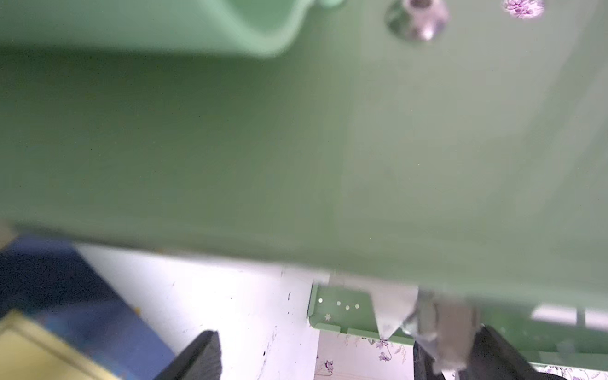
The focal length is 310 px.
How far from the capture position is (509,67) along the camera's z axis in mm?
38

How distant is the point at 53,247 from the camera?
0.264 ft

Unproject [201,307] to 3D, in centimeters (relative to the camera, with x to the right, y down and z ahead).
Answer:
(-6.4, 7.1, 22.1)

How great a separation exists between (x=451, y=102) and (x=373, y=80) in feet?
0.035

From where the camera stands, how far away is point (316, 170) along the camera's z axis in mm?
37

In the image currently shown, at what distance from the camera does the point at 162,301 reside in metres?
0.184

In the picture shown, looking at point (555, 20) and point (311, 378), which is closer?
point (555, 20)

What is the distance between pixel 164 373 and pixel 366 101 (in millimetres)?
77

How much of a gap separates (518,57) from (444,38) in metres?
0.010

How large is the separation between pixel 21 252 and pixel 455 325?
10.0cm

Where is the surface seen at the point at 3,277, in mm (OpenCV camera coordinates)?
(-60, 16, 74)

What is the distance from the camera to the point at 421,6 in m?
0.045

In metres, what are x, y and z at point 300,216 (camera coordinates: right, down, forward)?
(0.000, 0.003, 0.035)

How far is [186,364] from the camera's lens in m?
0.084

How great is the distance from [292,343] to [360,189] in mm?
452

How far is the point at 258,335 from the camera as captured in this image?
1.052ft

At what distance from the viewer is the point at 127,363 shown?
111mm

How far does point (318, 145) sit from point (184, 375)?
7.0 centimetres

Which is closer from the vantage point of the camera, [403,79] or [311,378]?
[403,79]

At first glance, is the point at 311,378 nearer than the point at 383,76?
No

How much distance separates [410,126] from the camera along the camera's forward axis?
37mm
